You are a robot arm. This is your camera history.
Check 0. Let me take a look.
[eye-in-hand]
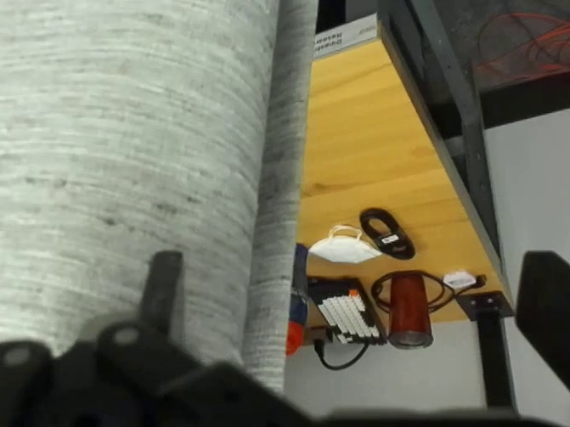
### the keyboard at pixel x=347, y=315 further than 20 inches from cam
yes

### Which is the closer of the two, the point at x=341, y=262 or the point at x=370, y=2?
the point at x=370, y=2

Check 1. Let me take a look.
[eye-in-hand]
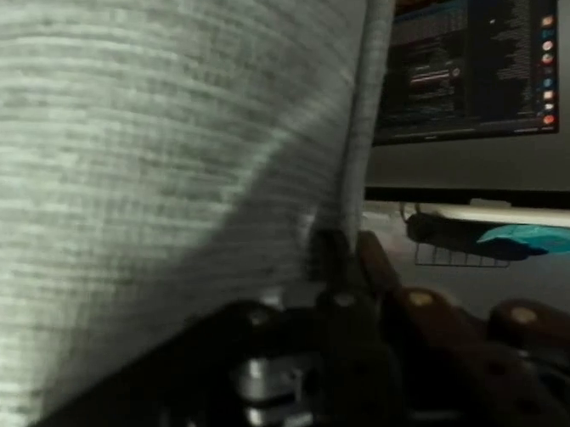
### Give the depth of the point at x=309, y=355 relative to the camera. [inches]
4.9 inches

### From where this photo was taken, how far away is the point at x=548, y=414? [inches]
3.6 inches

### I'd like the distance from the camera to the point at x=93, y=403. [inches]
3.7 inches

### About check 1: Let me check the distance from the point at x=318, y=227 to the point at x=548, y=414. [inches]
3.0 inches

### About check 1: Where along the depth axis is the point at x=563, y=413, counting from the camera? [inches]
3.6 inches

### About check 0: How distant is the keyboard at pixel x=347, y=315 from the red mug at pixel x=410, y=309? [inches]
7.3 inches

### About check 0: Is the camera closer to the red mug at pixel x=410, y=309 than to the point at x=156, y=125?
no

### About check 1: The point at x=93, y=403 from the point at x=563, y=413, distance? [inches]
2.7 inches

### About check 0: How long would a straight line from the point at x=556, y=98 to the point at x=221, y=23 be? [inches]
64.0 inches

